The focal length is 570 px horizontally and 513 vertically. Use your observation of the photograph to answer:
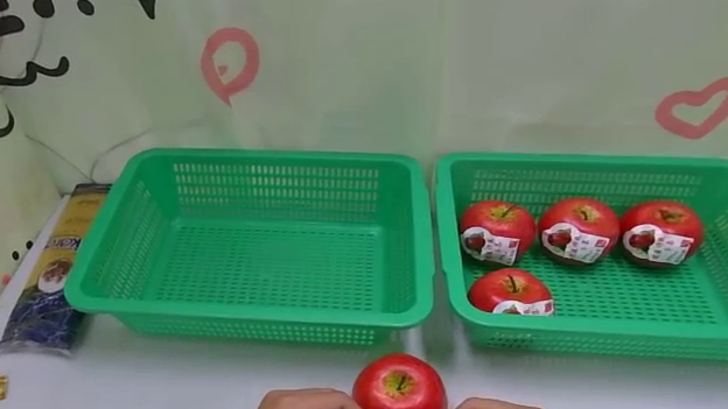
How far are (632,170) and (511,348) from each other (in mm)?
278

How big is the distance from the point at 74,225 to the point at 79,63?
21.4 centimetres

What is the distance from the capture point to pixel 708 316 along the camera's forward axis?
2.101 ft

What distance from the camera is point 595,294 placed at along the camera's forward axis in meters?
0.66

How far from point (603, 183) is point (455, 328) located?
0.26 metres

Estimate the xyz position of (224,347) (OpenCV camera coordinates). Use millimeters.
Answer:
(-147, 168, 580)

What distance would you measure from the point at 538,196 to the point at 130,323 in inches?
19.35

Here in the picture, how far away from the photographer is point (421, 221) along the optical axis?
0.60m

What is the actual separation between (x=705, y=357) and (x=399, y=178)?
35.9cm

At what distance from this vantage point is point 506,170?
0.70 metres

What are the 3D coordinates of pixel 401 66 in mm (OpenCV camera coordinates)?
(37, -158, 613)

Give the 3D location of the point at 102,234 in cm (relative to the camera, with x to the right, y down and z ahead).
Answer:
(-27.4, 3.4, 57.0)

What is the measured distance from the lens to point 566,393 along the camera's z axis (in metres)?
0.55

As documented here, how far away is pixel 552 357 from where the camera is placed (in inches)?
23.26

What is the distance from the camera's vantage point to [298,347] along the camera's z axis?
0.59 m

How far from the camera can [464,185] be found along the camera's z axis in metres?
0.70

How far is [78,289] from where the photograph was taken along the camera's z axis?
0.51 m

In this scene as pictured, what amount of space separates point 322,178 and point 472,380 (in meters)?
0.31
